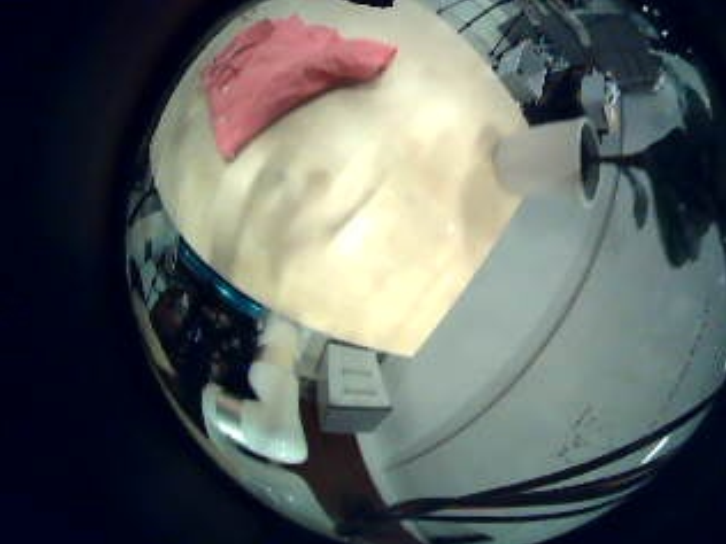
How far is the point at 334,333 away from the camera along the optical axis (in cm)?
42.2

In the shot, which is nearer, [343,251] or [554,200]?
[343,251]

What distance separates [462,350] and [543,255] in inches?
24.72

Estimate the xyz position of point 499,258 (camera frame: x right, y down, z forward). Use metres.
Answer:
(0.706, -0.050, 0.712)

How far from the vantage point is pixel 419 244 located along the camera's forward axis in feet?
1.127

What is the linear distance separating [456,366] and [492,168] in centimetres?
90.8

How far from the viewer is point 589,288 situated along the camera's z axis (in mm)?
270

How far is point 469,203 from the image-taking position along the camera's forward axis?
308 mm

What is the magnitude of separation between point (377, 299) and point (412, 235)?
16.0 cm

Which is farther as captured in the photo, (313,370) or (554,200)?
(313,370)

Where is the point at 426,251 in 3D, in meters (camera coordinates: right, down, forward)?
(0.132, -0.043, 0.351)

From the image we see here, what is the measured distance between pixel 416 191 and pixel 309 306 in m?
0.323

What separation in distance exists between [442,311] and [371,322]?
0.188 m

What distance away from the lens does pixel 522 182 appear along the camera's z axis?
0.214 metres

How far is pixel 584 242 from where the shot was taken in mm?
300

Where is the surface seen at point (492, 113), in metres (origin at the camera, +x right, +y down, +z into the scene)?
(0.262, -0.370, 0.209)

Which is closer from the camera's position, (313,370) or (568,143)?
(568,143)

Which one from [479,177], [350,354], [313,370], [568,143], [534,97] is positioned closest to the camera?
[568,143]

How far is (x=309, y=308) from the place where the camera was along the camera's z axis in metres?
0.388

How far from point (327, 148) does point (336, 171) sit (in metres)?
0.044

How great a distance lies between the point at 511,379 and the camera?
19.13 inches

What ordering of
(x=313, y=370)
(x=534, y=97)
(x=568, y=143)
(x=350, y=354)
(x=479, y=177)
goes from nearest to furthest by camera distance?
(x=568, y=143) < (x=479, y=177) < (x=534, y=97) < (x=350, y=354) < (x=313, y=370)

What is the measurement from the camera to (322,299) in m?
0.380
